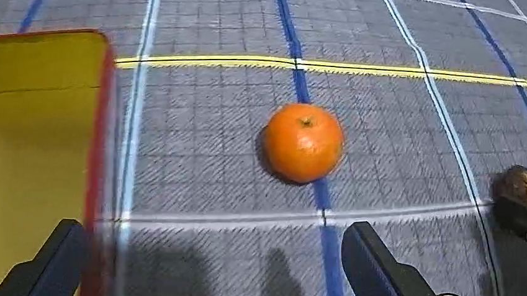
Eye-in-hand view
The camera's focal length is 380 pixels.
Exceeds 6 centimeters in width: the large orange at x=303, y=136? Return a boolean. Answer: False
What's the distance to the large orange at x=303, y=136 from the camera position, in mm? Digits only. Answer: 181
